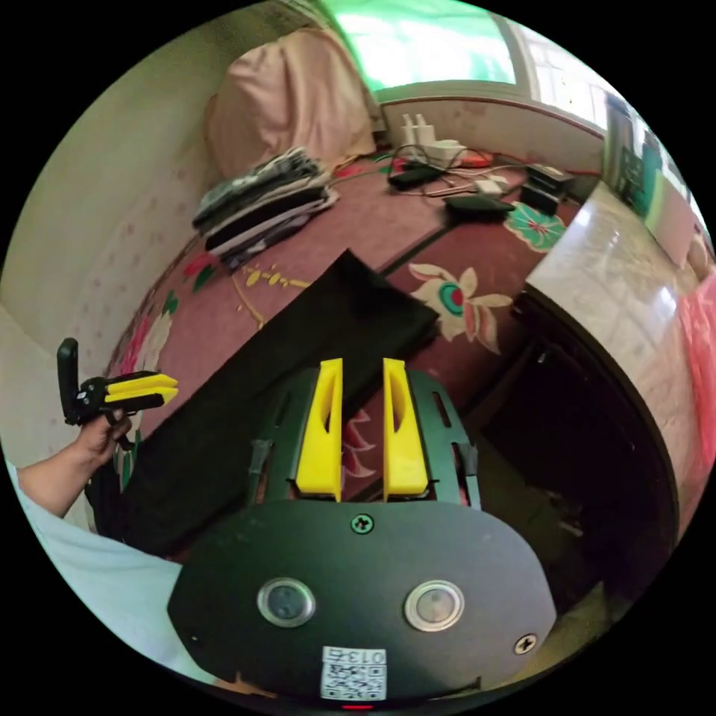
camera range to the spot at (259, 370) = 370 millimeters.
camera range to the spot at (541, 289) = 143 millimeters.
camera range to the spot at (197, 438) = 350 millimeters.
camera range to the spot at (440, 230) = 396 millimeters.
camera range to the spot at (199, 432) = 354 millimeters.
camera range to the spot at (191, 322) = 616 millimeters.
